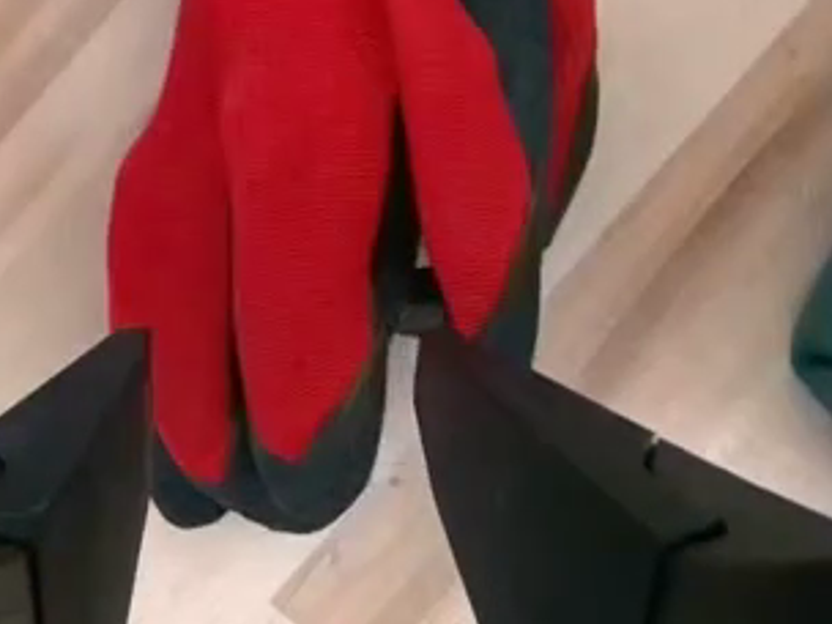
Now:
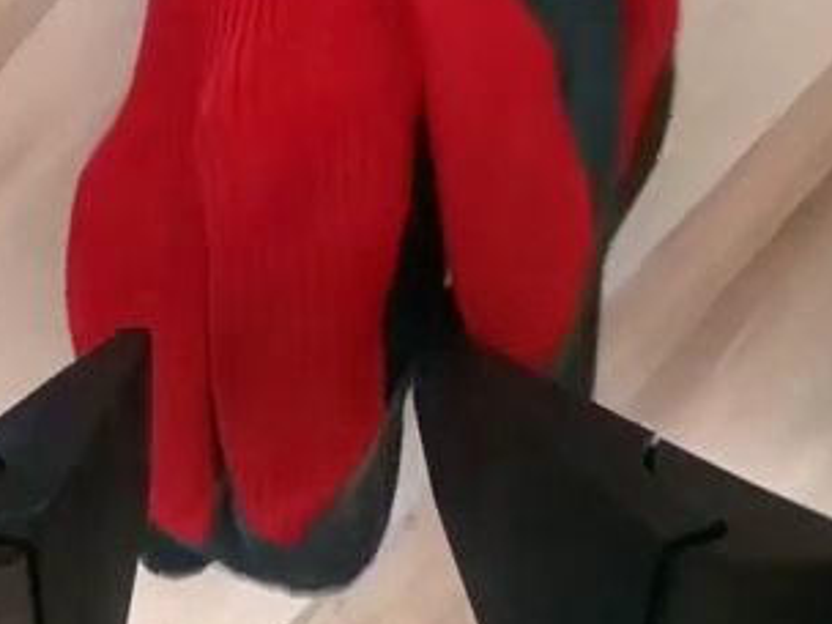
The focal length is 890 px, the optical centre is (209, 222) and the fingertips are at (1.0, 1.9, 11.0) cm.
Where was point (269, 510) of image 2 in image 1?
[282, 426]
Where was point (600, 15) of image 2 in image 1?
[535, 37]
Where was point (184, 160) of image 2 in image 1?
[210, 152]
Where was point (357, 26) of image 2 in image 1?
[346, 42]
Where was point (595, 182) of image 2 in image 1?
[533, 170]
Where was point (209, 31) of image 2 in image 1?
[226, 54]
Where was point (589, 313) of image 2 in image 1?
[534, 262]
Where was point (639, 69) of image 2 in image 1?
[568, 82]
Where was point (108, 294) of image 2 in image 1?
[139, 273]
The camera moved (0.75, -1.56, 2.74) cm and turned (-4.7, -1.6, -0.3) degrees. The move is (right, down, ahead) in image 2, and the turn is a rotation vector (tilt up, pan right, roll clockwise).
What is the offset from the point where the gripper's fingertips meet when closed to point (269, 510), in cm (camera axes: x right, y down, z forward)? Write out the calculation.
Match in image 1: (282, 426)
Lens distortion: small
Without the rotation = (282, 426) rotated by (4.7, 1.6, 0.3) degrees = (305, 351)
Parallax in y = 351 − 510 = -159 px
Pixels from centre = 351 − 222 = 129 px
Depth = (focal length × move down − pixels from centre × move ahead) / parallax = (890 × (-1.56) − 129 × 2.74) / (-159) = (-1388.4 − 353.46) / (-159) = -1741.86 / (-159) = 11.0 cm
Right of the camera = (x − centre x) × depth / focal length = (269 − 209) × 11.0 / 890 = 0.7 cm
Down from the camera = (y − centre y) × depth / focal length = (510 − 222) × 11.0 / 890 = 3.6 cm
From the fingertips = (right, down, depth) − fingertips = (0.7, 3.6, 11.0) − (1.0, 1.9, 11.0) = (-0.3, 1.7, 0.0) cm
Would the fingertips close on that exact spot? maybe
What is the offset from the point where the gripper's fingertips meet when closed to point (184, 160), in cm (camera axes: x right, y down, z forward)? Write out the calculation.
Match in image 1: (210, 152)
Lens distortion: small
Without the rotation = (210, 152) rotated by (4.7, 1.6, 0.3) degrees = (236, 78)
Parallax in y = 78 − 160 = -82 px
Pixels from centre = 78 − 222 = -144 px
Depth = (focal length × move down − pixels from centre × move ahead) / parallax = (890 × (-1.56) − (-144) × 2.74) / (-82) = (-1388.4 − (-394.56)) / (-82) = -993.84 / (-82) = 12.1 cm
Right of the camera = (x − centre x) × depth / focal length = (184 − 209) × 12.1 / 890 = -0.3 cm
Down from the camera = (y − centre y) × depth / focal length = (160 − 222) × 12.1 / 890 = -0.8 cm
From the fingertips = (right, down, depth) − fingertips = (-0.3, -0.8, 12.1) − (1.0, 1.9, 11.0) = (-1.3, -2.7, 1.1) cm
Would the fingertips close on that exact spot? no
